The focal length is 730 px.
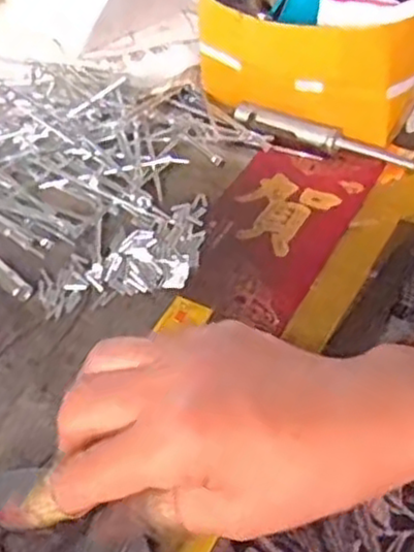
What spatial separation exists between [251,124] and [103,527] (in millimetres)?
297

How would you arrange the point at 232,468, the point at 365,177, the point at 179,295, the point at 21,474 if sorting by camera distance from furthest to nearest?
the point at 365,177
the point at 179,295
the point at 21,474
the point at 232,468

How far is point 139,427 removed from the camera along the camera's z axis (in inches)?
11.61

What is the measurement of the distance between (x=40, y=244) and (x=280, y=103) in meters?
0.189

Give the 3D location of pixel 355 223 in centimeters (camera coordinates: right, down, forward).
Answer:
(9.6, -3.4, 46.7)

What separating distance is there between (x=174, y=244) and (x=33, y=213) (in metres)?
0.100

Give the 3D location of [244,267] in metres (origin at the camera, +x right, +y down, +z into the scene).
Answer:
(0.023, -0.005, 0.439)

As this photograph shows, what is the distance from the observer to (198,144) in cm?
50.4

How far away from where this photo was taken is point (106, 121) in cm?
52.4

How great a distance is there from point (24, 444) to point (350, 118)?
0.950 ft

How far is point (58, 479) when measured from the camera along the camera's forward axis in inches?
12.02

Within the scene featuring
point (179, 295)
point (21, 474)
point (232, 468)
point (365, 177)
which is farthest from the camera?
point (365, 177)

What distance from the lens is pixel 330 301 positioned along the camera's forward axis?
1.383 feet

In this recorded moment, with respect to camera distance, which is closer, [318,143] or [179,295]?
[179,295]

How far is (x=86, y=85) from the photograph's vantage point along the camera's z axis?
1.856ft

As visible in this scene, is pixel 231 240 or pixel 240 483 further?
pixel 231 240

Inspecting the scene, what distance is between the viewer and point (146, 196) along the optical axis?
19.09 inches

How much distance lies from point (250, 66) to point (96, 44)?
0.576 ft

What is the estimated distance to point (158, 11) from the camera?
0.625 metres

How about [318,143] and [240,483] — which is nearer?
[240,483]

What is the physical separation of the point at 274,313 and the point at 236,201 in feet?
0.311

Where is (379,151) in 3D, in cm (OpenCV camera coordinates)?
(11.8, -8.6, 48.8)

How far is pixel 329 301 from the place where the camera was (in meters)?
0.422
